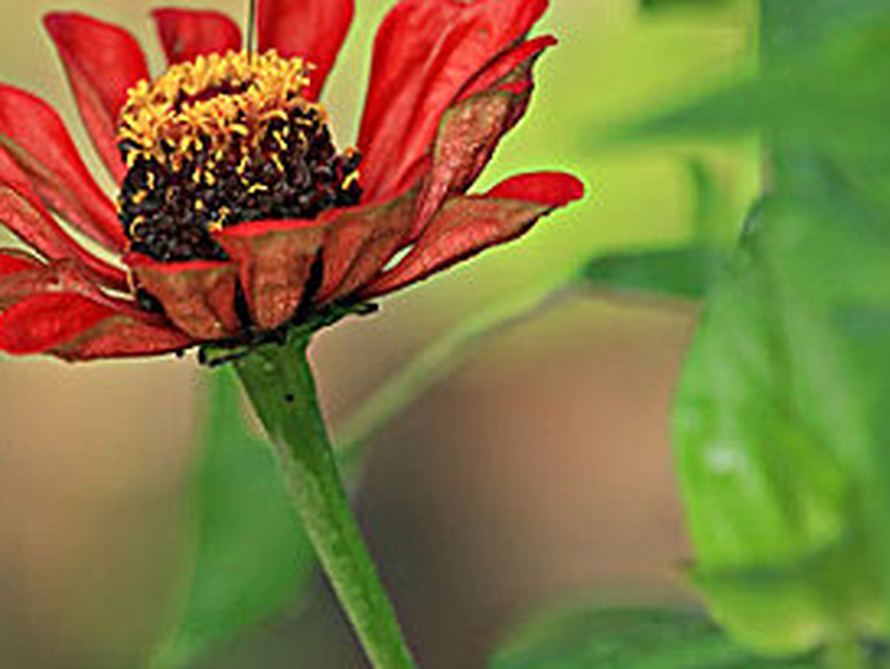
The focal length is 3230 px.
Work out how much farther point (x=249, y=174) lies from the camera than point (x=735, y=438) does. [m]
0.110 m
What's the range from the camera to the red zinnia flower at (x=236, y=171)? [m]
0.509 m
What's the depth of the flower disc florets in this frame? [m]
0.506 m
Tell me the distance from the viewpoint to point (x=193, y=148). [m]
0.507 m
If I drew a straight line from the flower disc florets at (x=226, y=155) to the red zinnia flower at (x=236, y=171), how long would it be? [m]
0.004 m
